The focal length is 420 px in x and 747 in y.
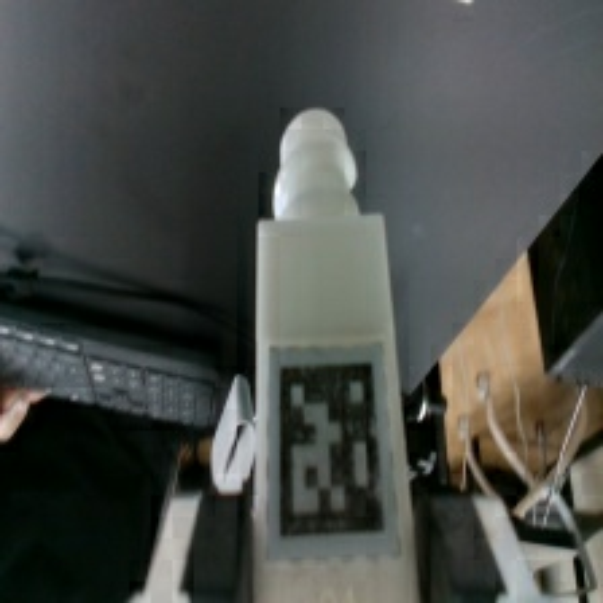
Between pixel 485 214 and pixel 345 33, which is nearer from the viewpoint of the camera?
pixel 345 33

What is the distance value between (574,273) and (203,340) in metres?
0.983

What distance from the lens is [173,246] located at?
37.3cm

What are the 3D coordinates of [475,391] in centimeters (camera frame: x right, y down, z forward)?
(87.9, 27.8, 221.6)

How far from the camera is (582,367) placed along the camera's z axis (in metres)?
1.038

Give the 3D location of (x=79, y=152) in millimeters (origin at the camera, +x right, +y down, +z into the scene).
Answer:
(-167, -60, 315)

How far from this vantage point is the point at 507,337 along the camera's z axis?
6.348 feet

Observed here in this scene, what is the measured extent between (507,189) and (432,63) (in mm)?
99

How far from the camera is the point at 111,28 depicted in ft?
0.840

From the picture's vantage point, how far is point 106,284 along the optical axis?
411 mm

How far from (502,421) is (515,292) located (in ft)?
2.583

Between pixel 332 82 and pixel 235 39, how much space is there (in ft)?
0.203

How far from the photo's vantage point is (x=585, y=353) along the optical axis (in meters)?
1.013

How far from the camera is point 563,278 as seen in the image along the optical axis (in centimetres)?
109.0

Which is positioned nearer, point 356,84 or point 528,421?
point 356,84

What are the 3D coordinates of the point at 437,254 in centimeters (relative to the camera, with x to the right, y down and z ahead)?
(11.3, -2.1, 36.7)

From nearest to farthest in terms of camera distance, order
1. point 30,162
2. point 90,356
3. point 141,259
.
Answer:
point 30,162 < point 141,259 < point 90,356

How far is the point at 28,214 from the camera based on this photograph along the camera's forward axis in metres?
0.357

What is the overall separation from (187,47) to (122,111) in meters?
0.062

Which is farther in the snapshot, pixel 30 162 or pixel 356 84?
pixel 30 162

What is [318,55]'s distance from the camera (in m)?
0.260

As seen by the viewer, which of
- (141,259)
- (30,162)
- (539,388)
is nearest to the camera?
(30,162)

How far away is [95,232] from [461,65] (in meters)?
0.300
